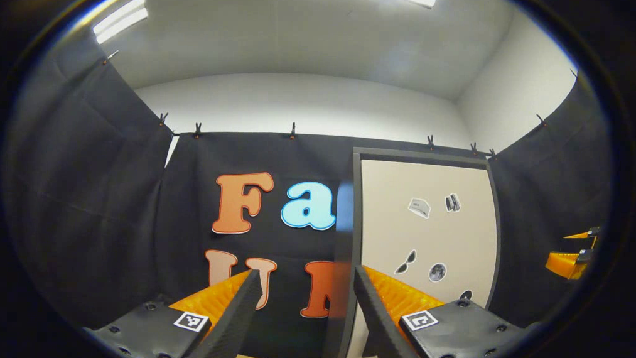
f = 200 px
### What's the camera depth reading for the spot at (385, 236)?
A. 0.502 m
B. 0.333 m
B

### Tell me which of the spot at (240, 79) and the cabinet near (427, 227) sits nearer to the lens.
A. the spot at (240, 79)
B. the cabinet near (427, 227)
B

### Of the spot at (275, 72) and the spot at (301, 180), which is a longer way from the camera?
A. the spot at (275, 72)
B. the spot at (301, 180)
A

